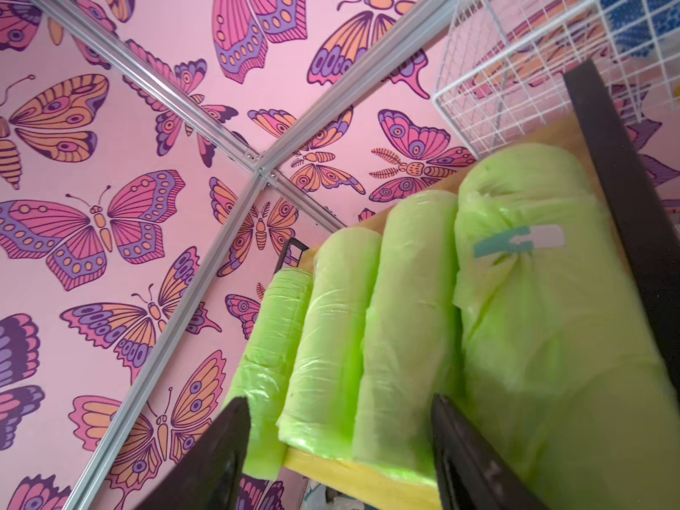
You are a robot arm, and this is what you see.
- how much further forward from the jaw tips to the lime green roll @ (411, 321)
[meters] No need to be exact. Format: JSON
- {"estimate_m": 0.03}
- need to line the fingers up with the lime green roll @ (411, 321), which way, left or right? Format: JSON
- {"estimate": "right"}
